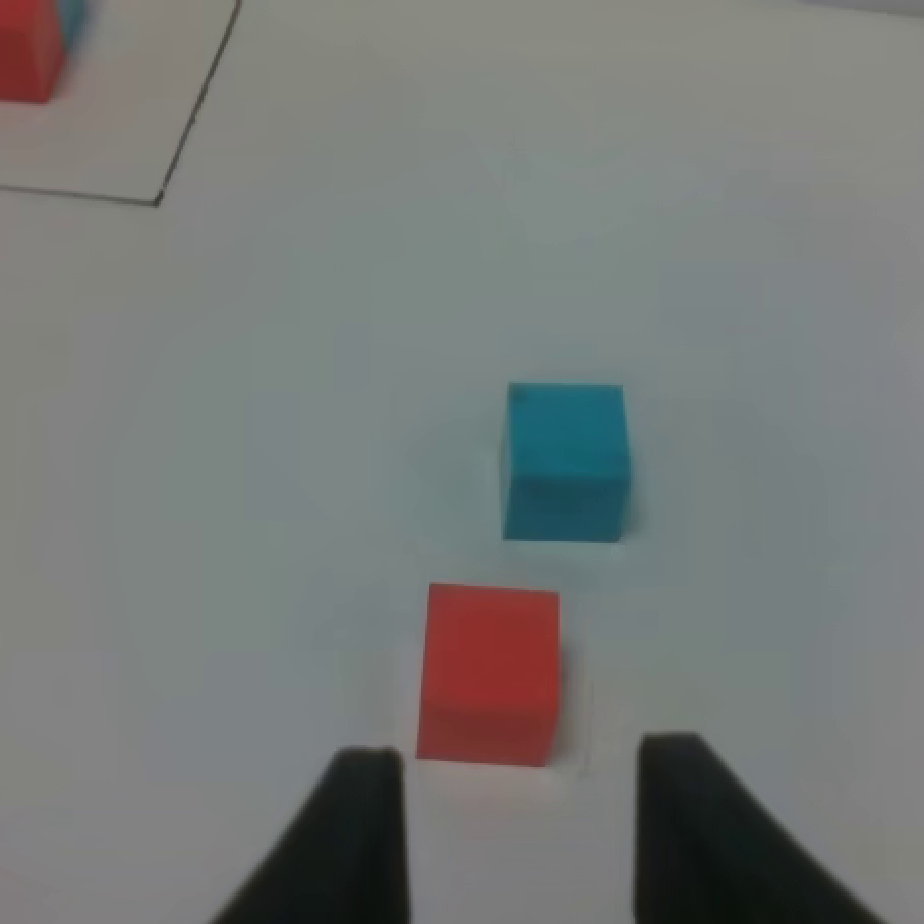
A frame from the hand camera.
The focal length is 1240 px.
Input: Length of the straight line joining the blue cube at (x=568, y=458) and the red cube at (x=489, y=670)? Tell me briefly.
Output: 0.084 m
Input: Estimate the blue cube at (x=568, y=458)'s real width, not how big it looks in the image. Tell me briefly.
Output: Approximately 0.043 m.
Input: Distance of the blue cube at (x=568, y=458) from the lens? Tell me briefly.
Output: Roughly 0.410 m.
